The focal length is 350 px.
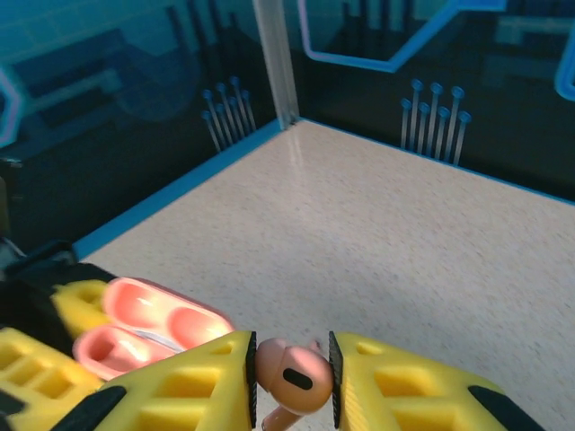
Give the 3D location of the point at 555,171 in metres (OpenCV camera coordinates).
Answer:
(0.411, -0.073, 0.536)

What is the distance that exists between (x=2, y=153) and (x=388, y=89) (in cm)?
66.3

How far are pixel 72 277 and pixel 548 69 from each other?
594 mm

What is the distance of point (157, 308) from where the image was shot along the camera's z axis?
0.481 ft

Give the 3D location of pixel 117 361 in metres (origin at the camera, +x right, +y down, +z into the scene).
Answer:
(-0.069, 0.057, 0.139)

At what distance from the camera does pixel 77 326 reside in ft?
0.522

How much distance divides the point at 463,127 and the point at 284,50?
429 mm

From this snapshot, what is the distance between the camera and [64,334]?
0.549 feet

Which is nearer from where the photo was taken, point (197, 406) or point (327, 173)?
point (197, 406)

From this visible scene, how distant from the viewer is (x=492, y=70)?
520 millimetres

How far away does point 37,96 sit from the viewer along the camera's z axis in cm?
54.2

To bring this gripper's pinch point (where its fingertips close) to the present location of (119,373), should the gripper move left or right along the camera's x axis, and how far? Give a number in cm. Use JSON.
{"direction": "left", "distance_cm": 6.5}

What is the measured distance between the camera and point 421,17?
0.551 metres

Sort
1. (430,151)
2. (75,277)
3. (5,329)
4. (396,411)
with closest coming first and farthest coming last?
(396,411)
(5,329)
(75,277)
(430,151)

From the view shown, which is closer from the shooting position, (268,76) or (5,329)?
(5,329)

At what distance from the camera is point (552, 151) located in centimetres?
52.3

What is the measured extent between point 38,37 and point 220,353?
0.638 m

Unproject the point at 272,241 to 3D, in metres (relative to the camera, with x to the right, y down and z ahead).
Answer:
(-0.026, 0.035, 0.567)

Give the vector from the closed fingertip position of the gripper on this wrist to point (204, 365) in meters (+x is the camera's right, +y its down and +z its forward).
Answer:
(-0.019, -0.005, -0.022)

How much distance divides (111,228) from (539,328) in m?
0.695

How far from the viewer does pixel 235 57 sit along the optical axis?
2.473ft

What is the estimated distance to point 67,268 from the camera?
0.571ft

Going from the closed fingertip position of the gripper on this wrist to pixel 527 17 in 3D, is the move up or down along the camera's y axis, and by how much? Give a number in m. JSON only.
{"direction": "up", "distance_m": 0.299}

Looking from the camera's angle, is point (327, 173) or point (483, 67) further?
point (327, 173)

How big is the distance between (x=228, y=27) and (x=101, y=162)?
1.220 feet

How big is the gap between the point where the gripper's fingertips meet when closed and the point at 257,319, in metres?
0.386

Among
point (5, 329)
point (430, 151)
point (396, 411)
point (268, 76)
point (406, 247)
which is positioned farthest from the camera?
point (268, 76)
